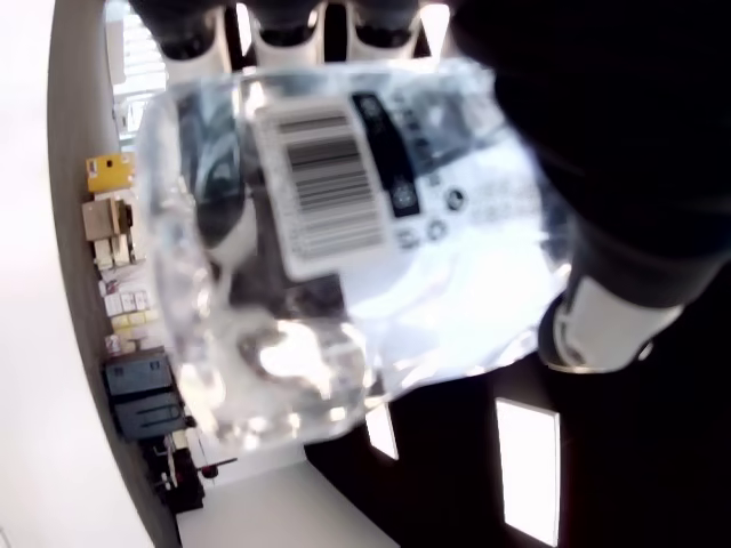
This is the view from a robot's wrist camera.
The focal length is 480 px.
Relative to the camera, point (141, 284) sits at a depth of 453 cm.
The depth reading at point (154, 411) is 360 cm.
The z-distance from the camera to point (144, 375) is 357 cm.
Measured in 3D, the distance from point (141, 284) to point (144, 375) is 131 cm.
